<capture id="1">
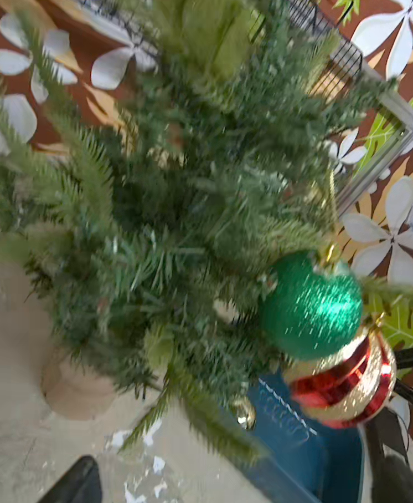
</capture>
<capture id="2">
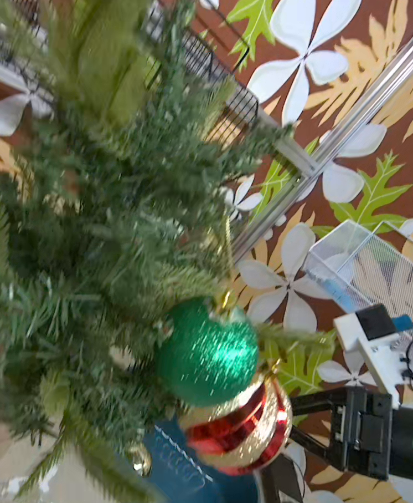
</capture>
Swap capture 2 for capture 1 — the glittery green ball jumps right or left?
right
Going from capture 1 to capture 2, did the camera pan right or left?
right
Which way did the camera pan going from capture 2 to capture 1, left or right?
left
